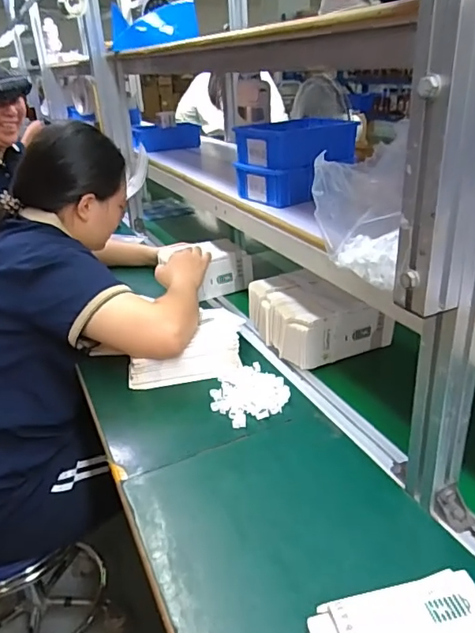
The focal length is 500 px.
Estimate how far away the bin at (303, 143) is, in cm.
88.7
